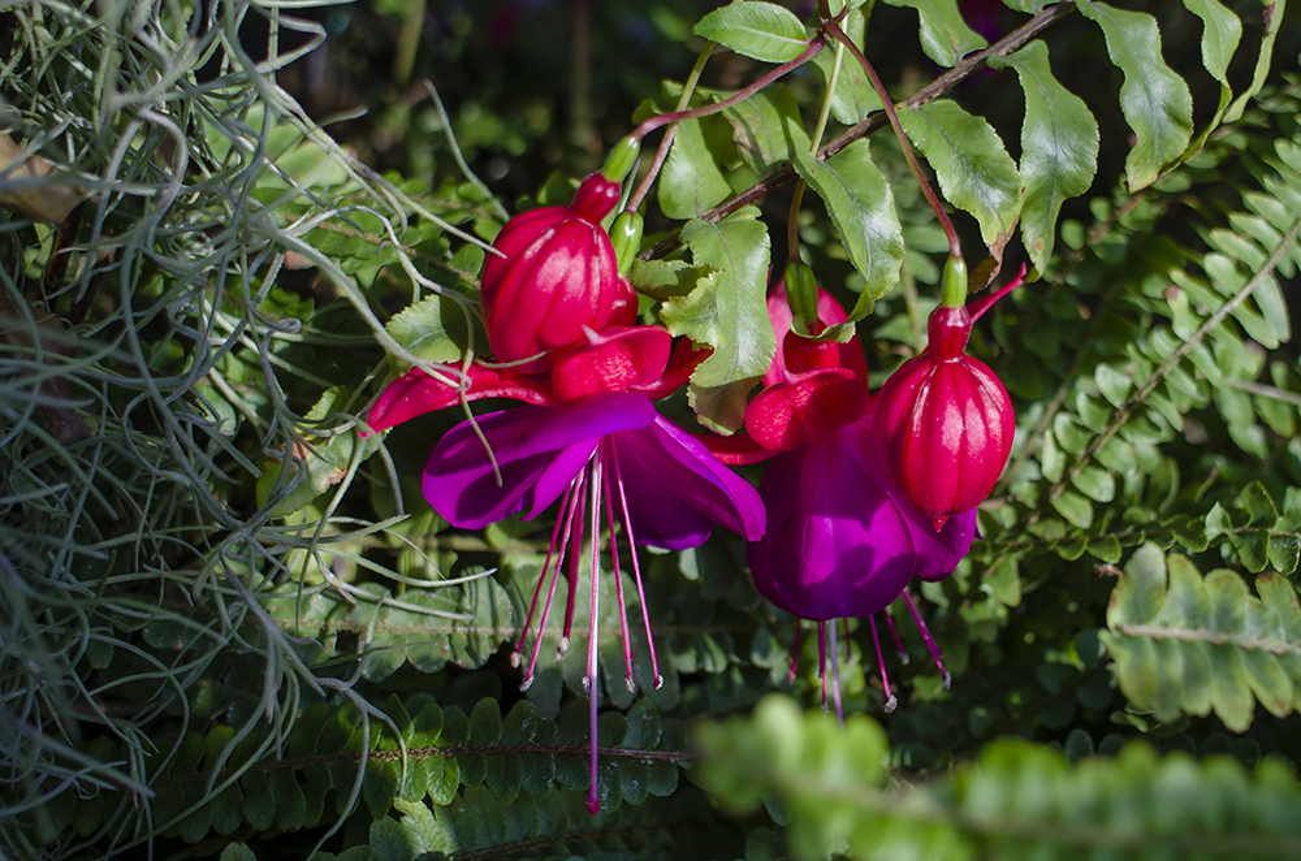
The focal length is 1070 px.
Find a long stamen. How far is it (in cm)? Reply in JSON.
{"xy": [593, 636], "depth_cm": 15.5}
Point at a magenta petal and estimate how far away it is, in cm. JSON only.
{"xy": [524, 457], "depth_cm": 14.1}
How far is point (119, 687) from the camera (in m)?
0.168
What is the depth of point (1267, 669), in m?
0.150
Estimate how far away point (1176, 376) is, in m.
0.191
